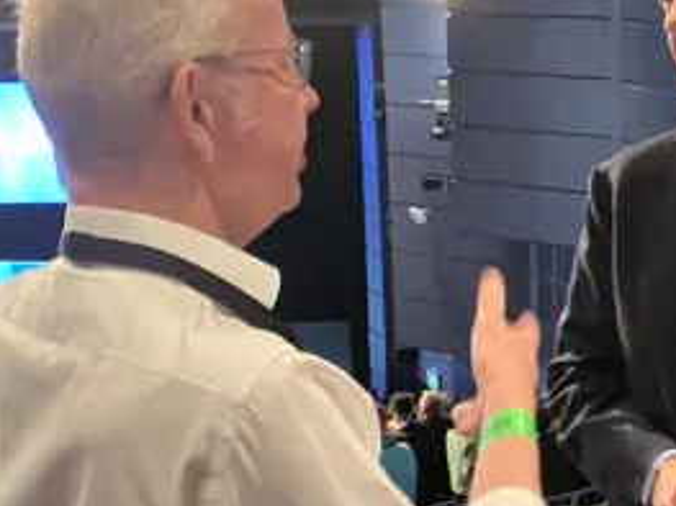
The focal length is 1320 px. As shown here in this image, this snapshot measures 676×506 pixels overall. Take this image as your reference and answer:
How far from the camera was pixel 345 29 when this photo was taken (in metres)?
11.3

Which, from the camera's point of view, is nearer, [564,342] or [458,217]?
[564,342]

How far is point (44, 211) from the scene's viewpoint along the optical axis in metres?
12.3

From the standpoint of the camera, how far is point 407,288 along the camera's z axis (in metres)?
14.1

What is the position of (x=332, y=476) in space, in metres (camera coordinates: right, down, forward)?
(0.00, 0.17, 0.99)

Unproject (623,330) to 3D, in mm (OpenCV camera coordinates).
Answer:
(351, 95, 1604)

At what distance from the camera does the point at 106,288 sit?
111cm

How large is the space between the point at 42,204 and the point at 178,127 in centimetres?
1128

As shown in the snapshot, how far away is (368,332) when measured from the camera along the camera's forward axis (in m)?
12.9

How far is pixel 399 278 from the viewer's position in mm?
14183

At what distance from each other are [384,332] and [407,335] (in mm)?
733

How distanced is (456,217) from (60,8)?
40.0ft

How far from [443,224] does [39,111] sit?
12.5m

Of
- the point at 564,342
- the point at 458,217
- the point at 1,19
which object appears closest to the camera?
the point at 564,342

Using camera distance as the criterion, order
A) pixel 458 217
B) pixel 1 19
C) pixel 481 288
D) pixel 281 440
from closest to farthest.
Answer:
pixel 281 440, pixel 481 288, pixel 1 19, pixel 458 217

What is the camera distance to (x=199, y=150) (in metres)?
1.12

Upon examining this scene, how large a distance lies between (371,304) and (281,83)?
12506 mm

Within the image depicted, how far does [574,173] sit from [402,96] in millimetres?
2773

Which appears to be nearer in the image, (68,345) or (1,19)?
(68,345)

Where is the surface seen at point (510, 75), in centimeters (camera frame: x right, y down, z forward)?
(161, -167, 1235)

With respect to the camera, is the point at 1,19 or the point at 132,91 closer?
the point at 132,91

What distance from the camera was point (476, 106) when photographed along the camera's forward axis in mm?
12637

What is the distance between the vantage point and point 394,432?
23.9ft
